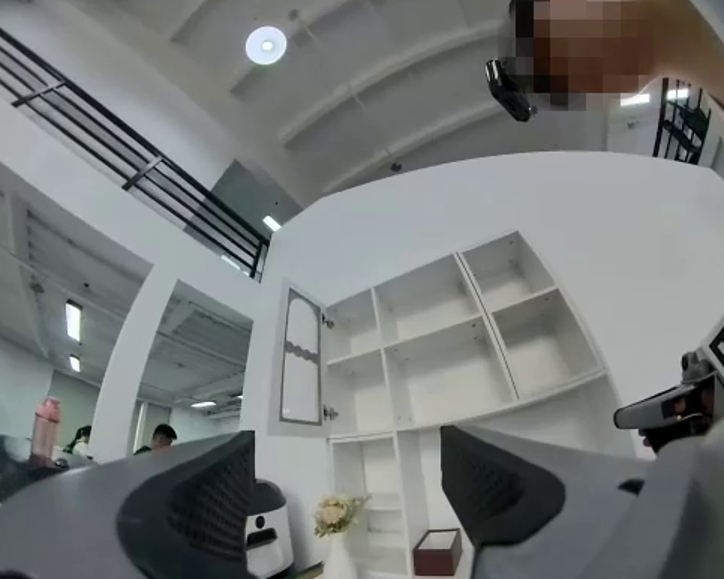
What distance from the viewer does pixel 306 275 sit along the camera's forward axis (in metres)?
1.87

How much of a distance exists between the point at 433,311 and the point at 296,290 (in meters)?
0.68

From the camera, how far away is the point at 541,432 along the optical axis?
61.4 centimetres

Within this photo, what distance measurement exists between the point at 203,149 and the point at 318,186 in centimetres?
281.7

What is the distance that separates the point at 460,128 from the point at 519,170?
14.018 feet

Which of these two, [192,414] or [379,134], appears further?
[192,414]

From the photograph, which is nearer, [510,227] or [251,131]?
[510,227]

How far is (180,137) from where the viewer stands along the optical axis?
228.5 cm

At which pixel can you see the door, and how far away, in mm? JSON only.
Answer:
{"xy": [300, 357], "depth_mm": 841}

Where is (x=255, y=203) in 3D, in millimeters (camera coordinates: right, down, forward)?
(-1959, -1659, 3927)

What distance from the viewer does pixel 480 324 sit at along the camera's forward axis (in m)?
0.80

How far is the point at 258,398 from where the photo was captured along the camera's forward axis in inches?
55.39

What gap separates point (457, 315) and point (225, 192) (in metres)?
4.33

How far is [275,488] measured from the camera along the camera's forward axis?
2.380 feet

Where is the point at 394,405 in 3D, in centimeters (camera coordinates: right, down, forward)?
(12.4, 41.8, 74.7)

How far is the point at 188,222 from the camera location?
6.147 feet

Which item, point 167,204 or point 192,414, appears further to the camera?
point 192,414

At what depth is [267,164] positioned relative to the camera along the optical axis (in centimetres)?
349.7
